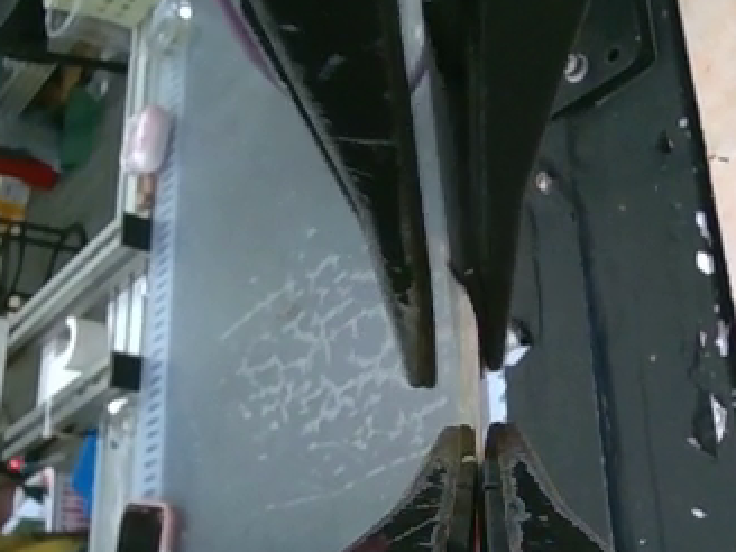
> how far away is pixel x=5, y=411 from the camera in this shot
about 971 mm
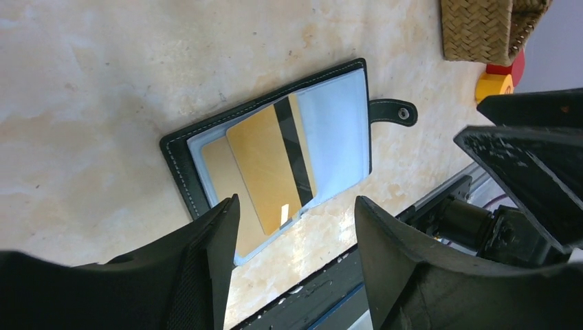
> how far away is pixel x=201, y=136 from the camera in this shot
about 156 mm
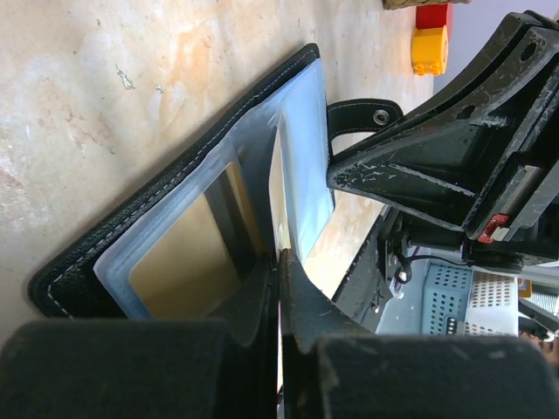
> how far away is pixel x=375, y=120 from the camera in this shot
about 221 mm
